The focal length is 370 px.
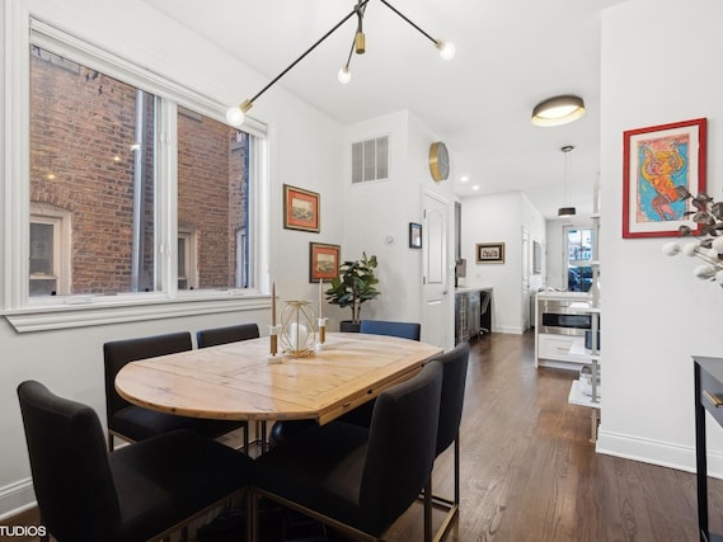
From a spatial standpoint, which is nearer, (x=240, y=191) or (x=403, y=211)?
(x=240, y=191)

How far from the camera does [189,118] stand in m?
2.75

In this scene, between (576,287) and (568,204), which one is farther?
(576,287)

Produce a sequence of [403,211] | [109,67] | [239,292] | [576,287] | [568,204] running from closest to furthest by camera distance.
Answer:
[109,67], [239,292], [403,211], [568,204], [576,287]

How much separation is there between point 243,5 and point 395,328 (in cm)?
231

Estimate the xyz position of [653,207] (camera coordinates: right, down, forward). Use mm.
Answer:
(1744, -380, 2295)

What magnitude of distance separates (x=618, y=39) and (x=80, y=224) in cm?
350

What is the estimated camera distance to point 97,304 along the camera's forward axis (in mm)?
2074

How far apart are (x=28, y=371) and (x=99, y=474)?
51.9 inches

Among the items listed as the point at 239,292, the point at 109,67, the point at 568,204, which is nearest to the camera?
the point at 109,67

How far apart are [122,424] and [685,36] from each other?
3.72m

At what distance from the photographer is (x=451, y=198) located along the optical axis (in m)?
4.95

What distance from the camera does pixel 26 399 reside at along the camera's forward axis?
39.5 inches

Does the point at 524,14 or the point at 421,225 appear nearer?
the point at 524,14

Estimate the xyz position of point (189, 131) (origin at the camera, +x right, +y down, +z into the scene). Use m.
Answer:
(-1.29, -1.05, 2.75)

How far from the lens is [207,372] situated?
1475 millimetres

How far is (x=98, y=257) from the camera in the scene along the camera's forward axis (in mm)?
2238

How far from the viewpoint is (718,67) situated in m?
2.19

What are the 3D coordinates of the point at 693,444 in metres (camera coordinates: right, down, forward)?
(1.90, 1.00, 2.21)

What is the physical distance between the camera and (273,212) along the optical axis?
129 inches

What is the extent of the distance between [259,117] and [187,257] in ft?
4.42

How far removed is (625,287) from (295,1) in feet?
8.99

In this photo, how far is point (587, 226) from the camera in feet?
34.2
